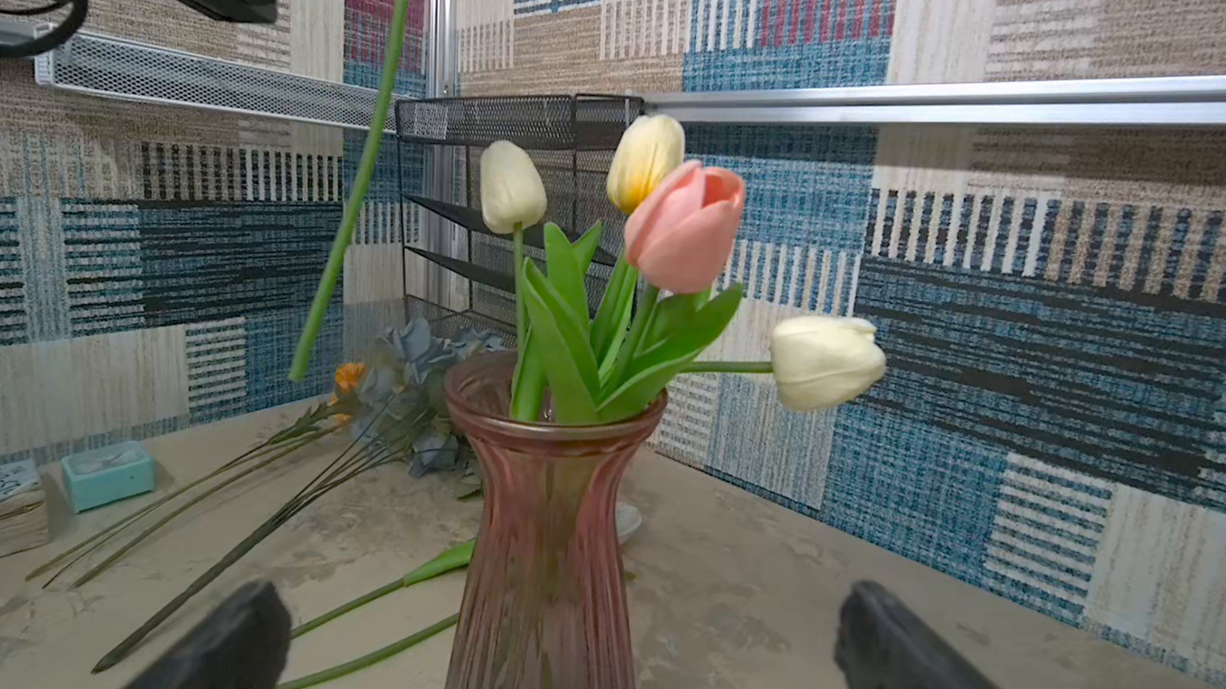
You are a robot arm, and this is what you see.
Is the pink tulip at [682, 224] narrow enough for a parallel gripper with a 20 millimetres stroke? No.
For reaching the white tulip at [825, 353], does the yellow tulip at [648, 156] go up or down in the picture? Down.
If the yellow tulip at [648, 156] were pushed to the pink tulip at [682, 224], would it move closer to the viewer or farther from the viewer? Closer.
